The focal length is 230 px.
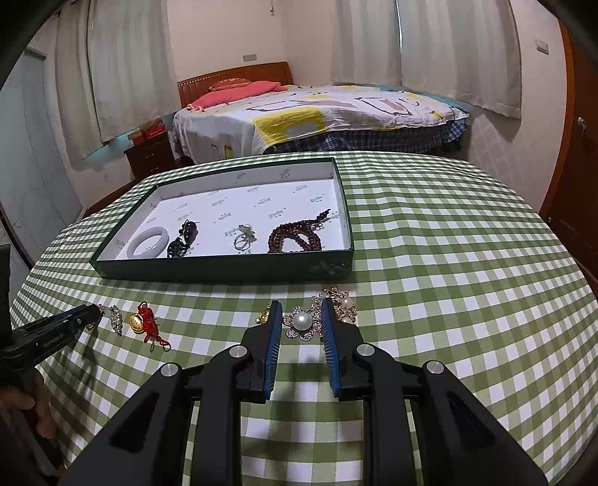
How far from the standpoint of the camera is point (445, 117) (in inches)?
37.05

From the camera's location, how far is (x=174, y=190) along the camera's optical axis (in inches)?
14.43

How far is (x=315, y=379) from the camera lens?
5.39 inches

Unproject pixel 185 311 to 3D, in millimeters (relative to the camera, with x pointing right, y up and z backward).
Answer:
(-108, -56, -188)

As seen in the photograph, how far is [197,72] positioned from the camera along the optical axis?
1734 mm

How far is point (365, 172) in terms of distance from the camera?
37.1 cm

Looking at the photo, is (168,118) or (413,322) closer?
(413,322)

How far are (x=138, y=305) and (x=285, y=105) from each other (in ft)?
2.48

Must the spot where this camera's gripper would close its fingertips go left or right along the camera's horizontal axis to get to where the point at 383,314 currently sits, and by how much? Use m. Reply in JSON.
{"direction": "right", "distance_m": 0.063}

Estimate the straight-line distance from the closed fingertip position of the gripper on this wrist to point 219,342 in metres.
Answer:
0.08

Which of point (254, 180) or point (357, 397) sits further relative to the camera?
point (254, 180)

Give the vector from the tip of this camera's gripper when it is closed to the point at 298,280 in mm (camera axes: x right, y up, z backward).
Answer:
(-5, 10, -73)

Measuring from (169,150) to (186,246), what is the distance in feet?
6.93

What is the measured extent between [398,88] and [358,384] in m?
1.97

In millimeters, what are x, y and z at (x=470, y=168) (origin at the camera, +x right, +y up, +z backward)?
(392, 192, -403)

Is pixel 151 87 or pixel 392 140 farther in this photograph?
pixel 151 87

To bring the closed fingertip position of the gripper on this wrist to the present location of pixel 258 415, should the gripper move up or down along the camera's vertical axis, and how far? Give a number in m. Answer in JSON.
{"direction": "down", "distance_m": 0.071}

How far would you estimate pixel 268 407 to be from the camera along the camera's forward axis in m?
0.12

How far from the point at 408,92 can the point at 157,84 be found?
2.29m

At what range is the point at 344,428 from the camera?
10.9 centimetres

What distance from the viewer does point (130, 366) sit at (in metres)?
0.14

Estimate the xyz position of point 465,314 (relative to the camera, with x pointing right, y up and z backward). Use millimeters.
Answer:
(139, -54, -154)

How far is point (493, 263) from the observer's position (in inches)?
7.35

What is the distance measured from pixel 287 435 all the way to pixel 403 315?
12.4cm

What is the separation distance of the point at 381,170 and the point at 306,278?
0.918 ft

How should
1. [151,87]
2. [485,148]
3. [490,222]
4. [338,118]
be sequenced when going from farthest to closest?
1. [151,87]
2. [485,148]
3. [338,118]
4. [490,222]

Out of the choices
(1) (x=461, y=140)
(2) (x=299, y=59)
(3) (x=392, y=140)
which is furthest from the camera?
(2) (x=299, y=59)
